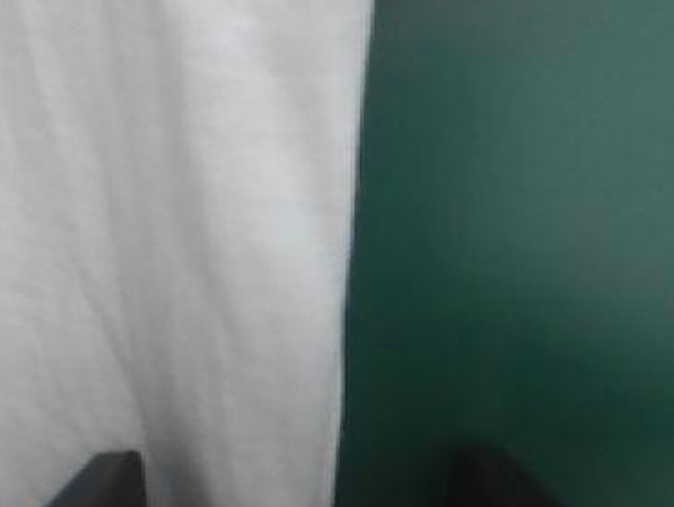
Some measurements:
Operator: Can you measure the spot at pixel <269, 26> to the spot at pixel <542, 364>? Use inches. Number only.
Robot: 2.0
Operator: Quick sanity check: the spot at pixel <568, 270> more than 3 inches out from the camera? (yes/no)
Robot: yes
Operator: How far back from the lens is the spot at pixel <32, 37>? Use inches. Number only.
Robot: 4.2
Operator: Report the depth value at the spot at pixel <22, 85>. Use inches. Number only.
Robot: 4.2
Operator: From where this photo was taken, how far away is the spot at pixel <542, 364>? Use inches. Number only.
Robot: 4.4
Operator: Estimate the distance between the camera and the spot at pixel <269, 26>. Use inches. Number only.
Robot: 4.1
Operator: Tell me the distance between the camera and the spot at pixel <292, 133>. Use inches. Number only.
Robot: 4.1
